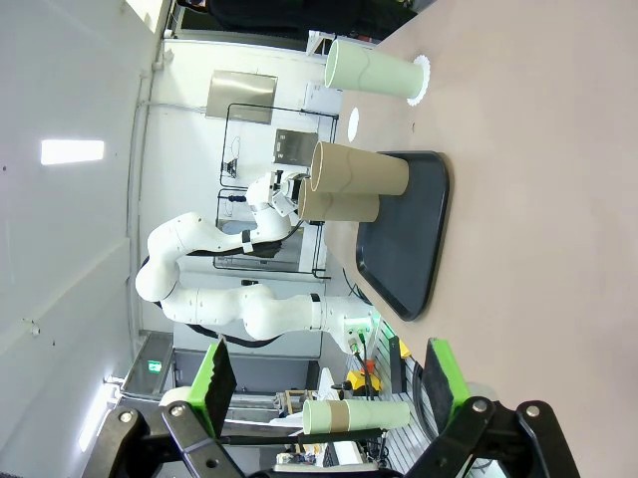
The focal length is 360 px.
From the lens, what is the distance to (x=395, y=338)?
35.49 inches

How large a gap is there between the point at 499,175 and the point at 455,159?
10.4cm

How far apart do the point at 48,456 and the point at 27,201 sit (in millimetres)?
2067

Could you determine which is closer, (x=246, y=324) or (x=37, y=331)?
(x=246, y=324)

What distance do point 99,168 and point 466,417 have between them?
11.975 feet

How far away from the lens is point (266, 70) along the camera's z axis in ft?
12.969

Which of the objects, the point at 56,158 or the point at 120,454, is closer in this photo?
the point at 120,454

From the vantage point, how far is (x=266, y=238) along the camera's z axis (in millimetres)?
1009

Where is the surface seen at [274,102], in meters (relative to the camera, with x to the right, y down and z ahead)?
(-0.587, -1.734, 4.036)

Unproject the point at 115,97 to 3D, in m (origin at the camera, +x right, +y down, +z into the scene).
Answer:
(-2.044, -1.478, 2.916)

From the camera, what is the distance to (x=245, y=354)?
15.571 ft

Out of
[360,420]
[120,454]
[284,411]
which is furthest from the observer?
[284,411]

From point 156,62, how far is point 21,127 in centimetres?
247.8

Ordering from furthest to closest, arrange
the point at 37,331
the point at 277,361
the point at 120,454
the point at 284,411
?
the point at 277,361
the point at 284,411
the point at 37,331
the point at 120,454

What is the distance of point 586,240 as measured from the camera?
0.809ft

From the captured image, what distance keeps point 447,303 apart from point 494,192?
0.535ft

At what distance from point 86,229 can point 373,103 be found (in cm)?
305.4

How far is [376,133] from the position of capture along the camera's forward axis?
2.549ft

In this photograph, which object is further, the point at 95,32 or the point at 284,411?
the point at 284,411

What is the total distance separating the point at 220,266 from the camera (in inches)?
170.32

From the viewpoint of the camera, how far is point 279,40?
392.5cm

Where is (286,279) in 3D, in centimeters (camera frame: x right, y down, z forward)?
(-46.6, 38.9, 447.2)

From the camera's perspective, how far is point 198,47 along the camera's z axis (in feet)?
12.340
